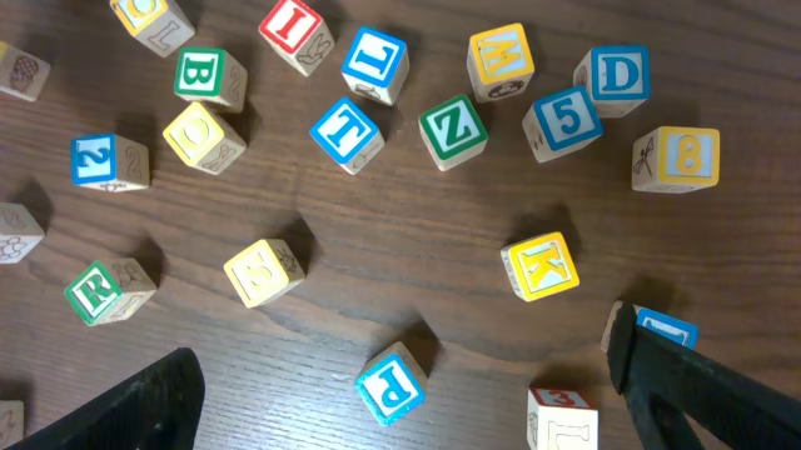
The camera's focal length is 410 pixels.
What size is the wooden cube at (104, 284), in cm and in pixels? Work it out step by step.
Real span ≈ 4.2 cm
Opposite edges: (89, 265), (130, 316)
Span in pixels = √((130 − 89)² + (316 − 265)²) = 65 px
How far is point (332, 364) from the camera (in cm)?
25.3
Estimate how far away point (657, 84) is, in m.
0.246
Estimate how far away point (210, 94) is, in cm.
24.1
